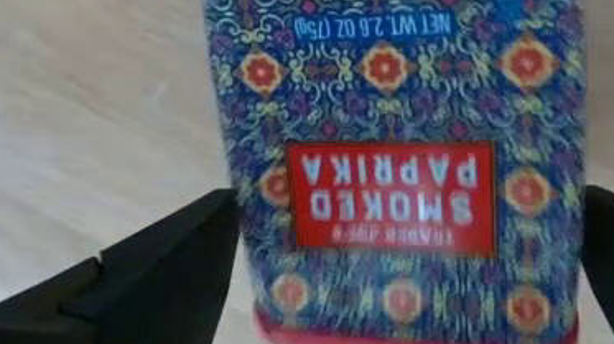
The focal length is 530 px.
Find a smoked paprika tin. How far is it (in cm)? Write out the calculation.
Pixel: (394, 33)
Opposite edges: (231, 173), (582, 136)
Apparent span = √((582 − 231)² + (173 − 136)²) = 353 px
Real span ≈ 6.1 cm
Distance = focal length × real span / apparent span = 530 × 6.1 / 353 = 9.2 cm
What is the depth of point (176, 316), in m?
0.079
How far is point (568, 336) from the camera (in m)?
0.088
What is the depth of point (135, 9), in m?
0.146
